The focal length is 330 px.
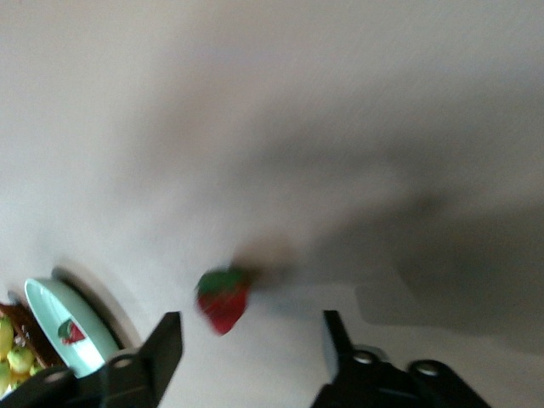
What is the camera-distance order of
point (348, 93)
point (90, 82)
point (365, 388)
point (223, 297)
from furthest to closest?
1. point (90, 82)
2. point (223, 297)
3. point (348, 93)
4. point (365, 388)

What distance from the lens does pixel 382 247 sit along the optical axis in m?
0.14

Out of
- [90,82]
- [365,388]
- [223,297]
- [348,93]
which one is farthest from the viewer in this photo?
[90,82]

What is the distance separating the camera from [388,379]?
105 millimetres

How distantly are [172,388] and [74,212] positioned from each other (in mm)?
210

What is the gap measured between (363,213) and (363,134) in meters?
0.03

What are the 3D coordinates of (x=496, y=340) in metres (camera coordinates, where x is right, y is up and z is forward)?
(0.089, -0.054, 0.130)

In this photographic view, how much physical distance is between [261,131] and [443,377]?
0.381 feet

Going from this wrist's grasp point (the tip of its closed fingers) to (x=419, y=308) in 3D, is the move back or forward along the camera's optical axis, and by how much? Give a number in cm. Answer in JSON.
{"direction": "back", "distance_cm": 2.0}

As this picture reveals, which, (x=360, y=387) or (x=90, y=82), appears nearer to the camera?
(x=360, y=387)

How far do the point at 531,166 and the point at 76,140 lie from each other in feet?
0.90

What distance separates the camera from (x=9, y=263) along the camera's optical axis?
0.51 meters

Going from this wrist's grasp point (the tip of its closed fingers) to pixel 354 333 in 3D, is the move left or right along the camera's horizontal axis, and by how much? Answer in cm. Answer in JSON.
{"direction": "right", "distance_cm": 5.3}

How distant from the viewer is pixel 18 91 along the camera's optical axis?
267 millimetres

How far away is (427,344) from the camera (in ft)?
0.49

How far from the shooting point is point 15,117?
0.29 meters

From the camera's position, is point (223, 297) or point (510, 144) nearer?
point (510, 144)

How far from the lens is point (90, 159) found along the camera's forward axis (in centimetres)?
24.9

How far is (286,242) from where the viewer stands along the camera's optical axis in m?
0.17

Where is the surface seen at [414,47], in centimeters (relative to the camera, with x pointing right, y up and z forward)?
(4.5, 5.1, 10.5)

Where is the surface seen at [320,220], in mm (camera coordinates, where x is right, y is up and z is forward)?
(22, -7, 154)

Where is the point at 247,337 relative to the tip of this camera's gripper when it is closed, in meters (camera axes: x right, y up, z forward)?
(-0.008, -0.033, 0.066)

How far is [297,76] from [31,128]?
26.8 centimetres

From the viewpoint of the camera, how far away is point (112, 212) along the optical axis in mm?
263

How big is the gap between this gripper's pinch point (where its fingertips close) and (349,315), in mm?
50

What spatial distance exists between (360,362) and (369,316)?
0.06 m

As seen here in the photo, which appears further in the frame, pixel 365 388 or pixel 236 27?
pixel 236 27
